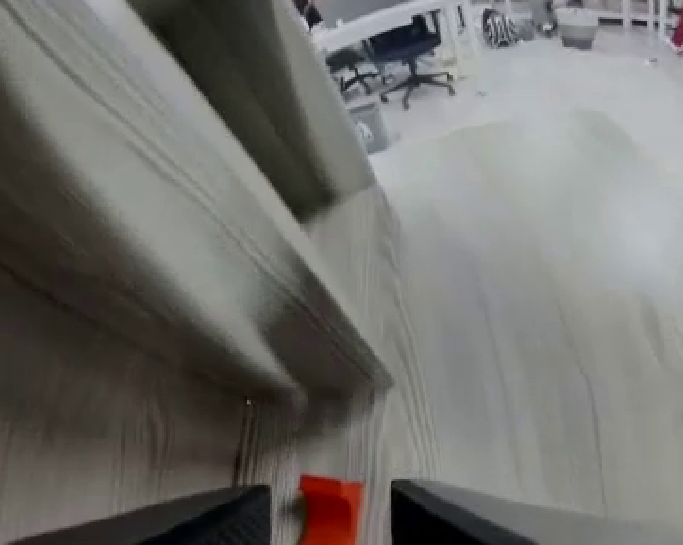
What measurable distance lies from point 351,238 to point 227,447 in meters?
0.222

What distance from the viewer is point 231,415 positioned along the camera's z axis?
0.191 metres

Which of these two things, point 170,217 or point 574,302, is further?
point 574,302

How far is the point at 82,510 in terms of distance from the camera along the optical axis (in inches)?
2.85

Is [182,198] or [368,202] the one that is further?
[368,202]

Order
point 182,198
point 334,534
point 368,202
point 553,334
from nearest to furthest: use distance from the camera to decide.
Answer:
point 182,198
point 334,534
point 553,334
point 368,202

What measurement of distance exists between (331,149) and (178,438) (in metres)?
0.322

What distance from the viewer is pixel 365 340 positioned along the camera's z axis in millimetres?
150

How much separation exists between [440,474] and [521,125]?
1.278 ft

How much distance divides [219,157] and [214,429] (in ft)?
0.601

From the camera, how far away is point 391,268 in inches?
9.67

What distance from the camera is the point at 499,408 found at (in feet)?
0.477

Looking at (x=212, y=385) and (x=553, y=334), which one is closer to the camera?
(x=553, y=334)

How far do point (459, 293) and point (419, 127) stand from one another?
196.7 centimetres

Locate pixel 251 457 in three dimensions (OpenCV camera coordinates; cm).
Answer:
(-6.6, 13.5, 17.4)

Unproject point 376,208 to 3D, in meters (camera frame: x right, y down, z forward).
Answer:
(0.037, -0.068, 0.307)

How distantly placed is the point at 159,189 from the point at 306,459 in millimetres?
176

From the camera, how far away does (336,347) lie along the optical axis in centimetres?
15.1

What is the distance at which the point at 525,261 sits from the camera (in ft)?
0.670

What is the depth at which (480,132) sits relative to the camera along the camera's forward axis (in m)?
0.336

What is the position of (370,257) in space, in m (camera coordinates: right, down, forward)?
(0.027, -0.014, 0.264)

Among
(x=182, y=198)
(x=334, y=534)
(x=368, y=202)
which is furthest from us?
(x=368, y=202)

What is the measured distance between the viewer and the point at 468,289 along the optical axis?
206mm
